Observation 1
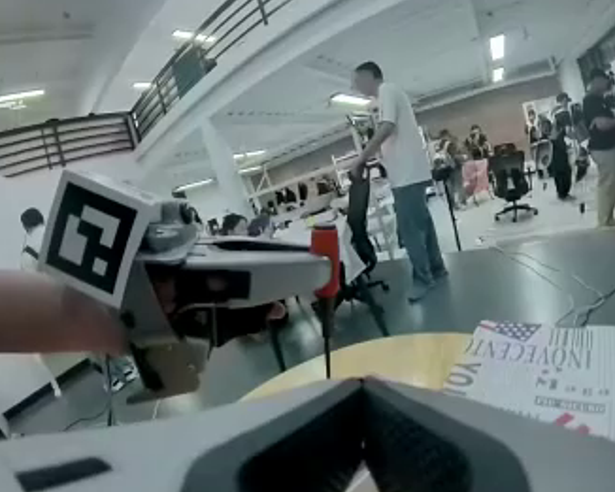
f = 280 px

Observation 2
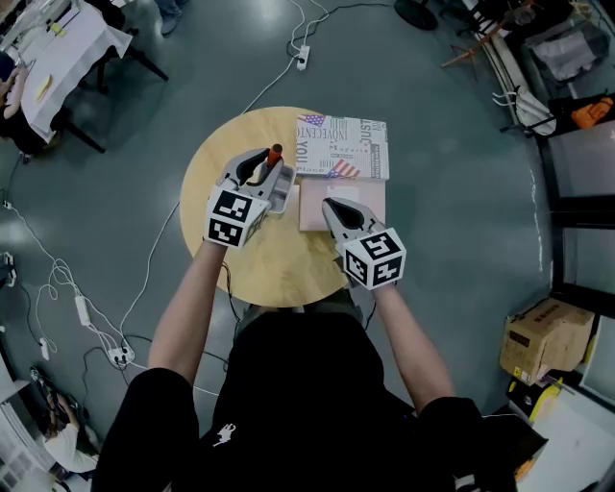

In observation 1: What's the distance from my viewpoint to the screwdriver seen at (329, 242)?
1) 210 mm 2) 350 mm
1)
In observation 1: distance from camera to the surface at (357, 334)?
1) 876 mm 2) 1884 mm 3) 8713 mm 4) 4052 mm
2)
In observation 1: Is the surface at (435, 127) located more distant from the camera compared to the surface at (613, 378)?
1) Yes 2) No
1)
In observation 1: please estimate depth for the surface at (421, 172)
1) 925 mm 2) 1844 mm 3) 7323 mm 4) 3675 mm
2)
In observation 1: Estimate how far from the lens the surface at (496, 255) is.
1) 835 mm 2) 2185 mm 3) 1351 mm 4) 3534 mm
2)
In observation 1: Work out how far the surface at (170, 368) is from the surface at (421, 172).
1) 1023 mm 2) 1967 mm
2)
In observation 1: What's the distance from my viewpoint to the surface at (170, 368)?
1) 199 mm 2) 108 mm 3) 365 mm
1)
